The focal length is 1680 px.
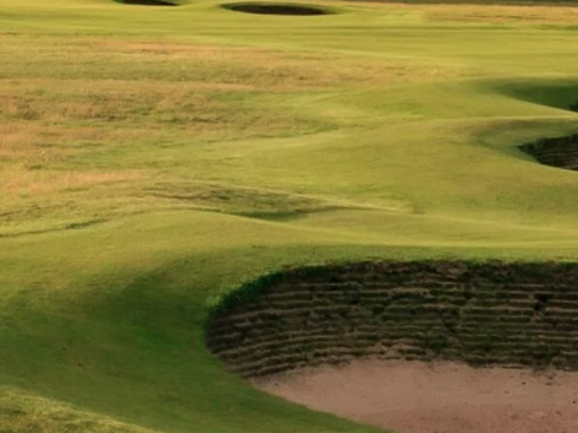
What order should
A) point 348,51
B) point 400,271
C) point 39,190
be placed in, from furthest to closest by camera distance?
1. point 348,51
2. point 39,190
3. point 400,271

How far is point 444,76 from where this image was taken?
1764 inches

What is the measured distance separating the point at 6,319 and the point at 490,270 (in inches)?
207

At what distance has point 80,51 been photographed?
51.9 metres

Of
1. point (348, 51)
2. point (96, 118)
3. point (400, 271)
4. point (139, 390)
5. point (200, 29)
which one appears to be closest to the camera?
point (139, 390)

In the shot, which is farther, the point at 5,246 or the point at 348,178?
the point at 348,178

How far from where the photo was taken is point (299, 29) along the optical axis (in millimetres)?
68142

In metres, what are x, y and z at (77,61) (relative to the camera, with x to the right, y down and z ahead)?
(-5.91, -4.36, 47.72)

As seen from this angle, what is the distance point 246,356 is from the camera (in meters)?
16.0

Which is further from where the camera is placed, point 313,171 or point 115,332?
point 313,171

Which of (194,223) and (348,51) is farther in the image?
(348,51)

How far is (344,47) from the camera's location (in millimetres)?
57698

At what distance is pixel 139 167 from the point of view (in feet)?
90.4

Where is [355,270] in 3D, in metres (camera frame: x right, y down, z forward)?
(0.69, 0.55, 17.28)

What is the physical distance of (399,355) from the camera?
16497 millimetres

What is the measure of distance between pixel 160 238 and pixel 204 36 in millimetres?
43184

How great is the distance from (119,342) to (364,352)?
110 inches

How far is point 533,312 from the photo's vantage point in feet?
56.2

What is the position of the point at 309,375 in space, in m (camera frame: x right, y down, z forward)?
(0.19, 1.51, 15.97)

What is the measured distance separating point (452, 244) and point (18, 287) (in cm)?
508

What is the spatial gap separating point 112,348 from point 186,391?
105cm

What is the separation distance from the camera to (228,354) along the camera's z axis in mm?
15820

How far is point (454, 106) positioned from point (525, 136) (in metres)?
6.02
